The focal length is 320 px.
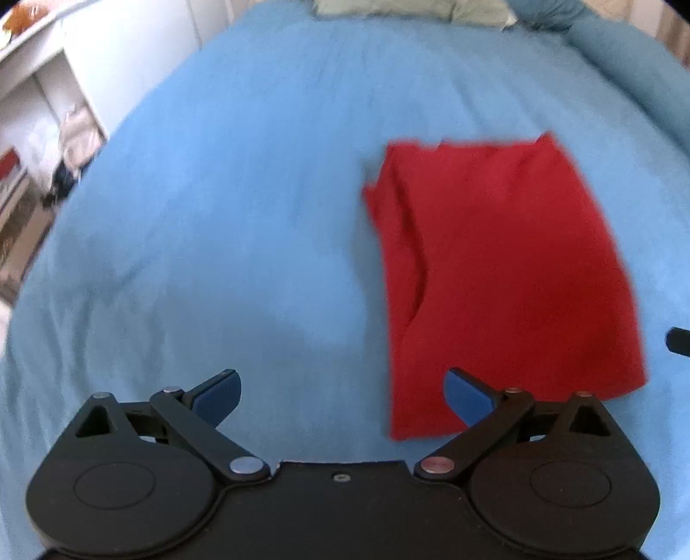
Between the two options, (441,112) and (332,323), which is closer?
(332,323)

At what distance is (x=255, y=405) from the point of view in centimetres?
17.9

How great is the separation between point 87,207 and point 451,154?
0.421 m

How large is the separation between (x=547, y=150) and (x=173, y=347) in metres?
0.431

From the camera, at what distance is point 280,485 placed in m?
0.054

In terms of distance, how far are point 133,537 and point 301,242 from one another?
0.228m

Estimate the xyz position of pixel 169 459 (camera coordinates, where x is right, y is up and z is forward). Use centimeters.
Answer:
(-3.9, -3.9, 5.5)

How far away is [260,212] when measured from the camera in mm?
269

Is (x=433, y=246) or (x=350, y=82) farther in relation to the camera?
(x=350, y=82)

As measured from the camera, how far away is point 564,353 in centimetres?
18.1

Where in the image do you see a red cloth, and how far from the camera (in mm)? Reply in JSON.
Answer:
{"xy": [497, 267], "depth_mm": 221}

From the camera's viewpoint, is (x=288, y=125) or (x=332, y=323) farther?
(x=288, y=125)

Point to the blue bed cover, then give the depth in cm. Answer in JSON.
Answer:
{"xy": [215, 214], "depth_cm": 27.1}

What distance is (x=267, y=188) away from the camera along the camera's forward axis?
0.285 meters

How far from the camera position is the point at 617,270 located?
0.679ft

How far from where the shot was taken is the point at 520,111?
37.7cm

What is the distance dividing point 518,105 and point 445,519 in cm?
52.6

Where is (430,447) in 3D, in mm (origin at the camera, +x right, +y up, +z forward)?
(50, -97, 165)

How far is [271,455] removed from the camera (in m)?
0.162
